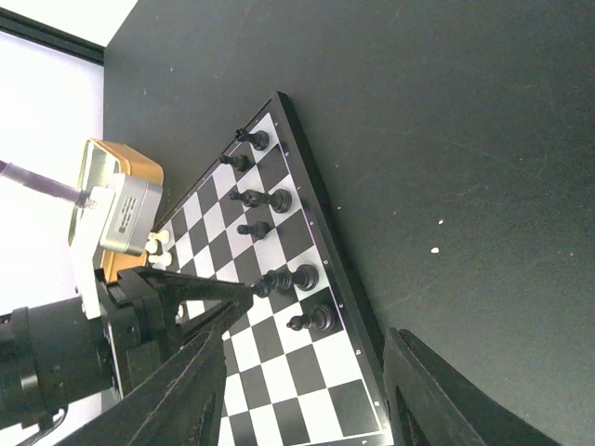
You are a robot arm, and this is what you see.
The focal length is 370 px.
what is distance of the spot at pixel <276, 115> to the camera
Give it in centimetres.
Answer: around 30.8 cm
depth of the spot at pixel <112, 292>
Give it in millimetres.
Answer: around 202 mm
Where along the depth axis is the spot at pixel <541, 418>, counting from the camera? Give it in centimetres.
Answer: around 17.6 cm
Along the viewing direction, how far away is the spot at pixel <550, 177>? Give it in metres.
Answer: around 0.180 m
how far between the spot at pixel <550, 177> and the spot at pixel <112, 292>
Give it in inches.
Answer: around 9.4 in
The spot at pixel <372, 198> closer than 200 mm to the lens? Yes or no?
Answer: no
